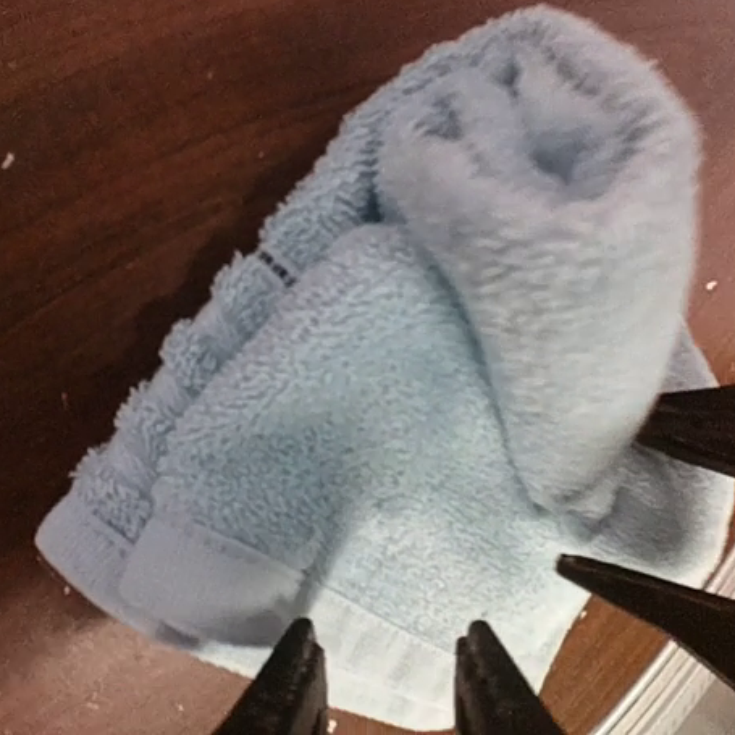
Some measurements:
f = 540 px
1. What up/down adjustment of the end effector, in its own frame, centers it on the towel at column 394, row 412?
Up by 0.036 metres.
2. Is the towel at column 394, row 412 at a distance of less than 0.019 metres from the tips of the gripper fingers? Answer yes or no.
No.
